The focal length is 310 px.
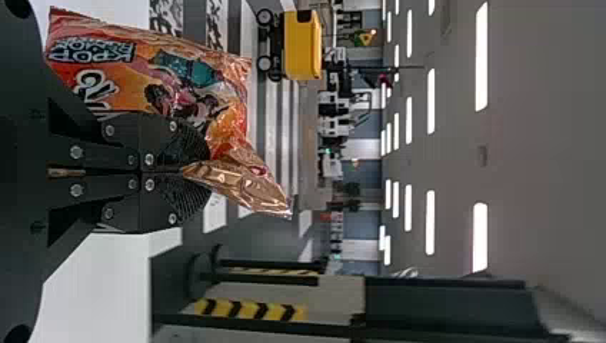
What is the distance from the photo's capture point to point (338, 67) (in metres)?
8.607

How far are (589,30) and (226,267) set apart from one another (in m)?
3.269

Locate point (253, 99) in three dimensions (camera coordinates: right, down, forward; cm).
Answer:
(-60.5, -79.2, 346.7)

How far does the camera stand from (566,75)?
2339 mm

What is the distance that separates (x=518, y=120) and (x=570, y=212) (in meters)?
1.091

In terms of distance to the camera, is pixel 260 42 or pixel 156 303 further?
pixel 260 42

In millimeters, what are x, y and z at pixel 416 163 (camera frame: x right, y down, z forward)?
(2613, -158, 7459)

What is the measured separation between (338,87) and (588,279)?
775.2 cm

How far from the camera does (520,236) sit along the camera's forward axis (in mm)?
2887

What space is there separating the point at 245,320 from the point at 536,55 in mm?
3146

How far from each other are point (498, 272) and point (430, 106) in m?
3.701

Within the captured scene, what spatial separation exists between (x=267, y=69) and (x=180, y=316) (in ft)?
9.298

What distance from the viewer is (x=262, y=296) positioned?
91.16 inches

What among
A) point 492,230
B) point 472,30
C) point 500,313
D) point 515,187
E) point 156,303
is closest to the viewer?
point 500,313

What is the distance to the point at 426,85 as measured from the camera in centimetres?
668.9

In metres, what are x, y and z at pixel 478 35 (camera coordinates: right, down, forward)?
(2.120, -1.687, 3.837)

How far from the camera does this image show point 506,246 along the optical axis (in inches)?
123.45

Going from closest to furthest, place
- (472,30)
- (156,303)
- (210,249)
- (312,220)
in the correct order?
(156,303)
(210,249)
(472,30)
(312,220)

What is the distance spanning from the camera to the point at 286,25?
3.496 metres

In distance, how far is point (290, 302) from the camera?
2225 millimetres

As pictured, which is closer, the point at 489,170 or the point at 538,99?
the point at 538,99

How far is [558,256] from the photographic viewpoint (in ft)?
7.796
